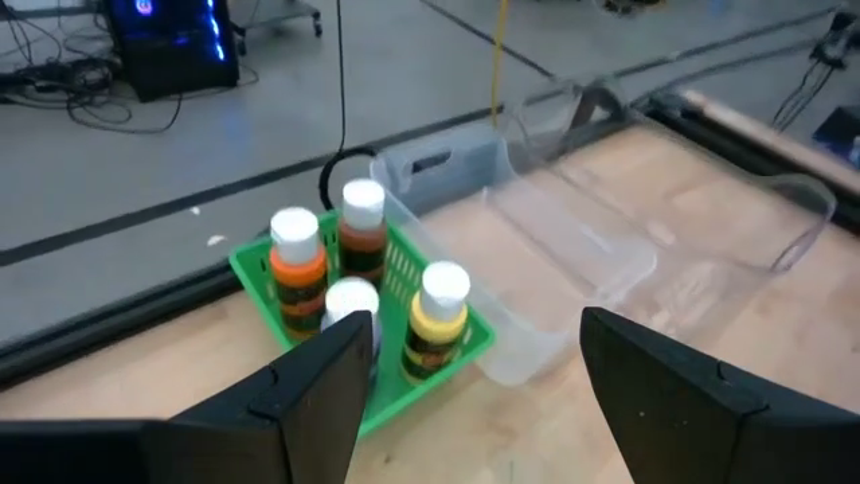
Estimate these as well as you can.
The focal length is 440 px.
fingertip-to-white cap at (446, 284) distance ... 13 cm.
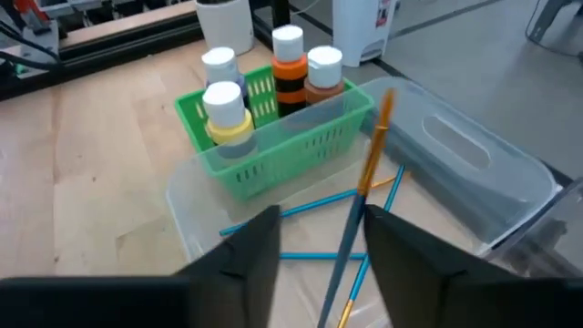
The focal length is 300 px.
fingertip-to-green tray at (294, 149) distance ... 13 cm.
